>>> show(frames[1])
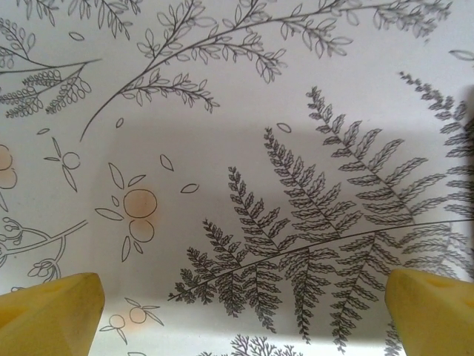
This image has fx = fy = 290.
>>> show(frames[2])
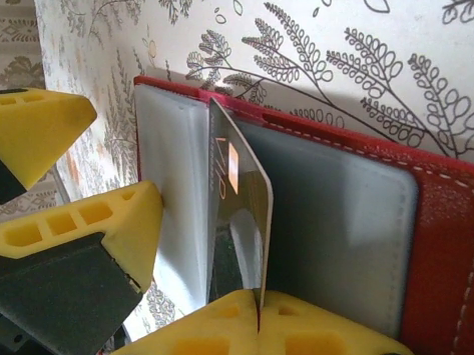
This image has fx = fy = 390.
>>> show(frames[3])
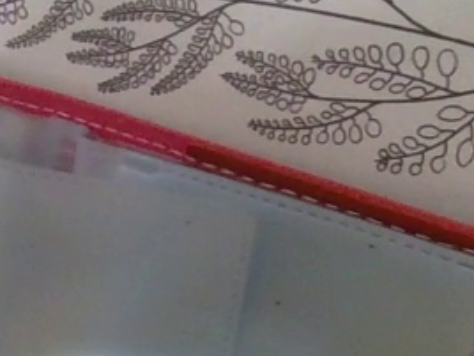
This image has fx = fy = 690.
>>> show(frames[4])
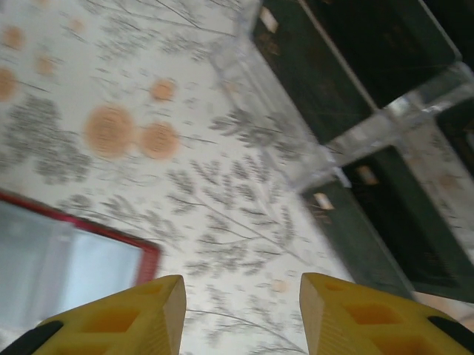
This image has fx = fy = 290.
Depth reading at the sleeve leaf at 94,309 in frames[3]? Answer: about 0.109 m
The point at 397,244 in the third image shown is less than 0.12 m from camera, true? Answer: yes
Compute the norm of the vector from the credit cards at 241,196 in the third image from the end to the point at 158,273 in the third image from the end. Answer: about 0.116 m
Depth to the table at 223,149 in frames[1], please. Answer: about 0.100 m
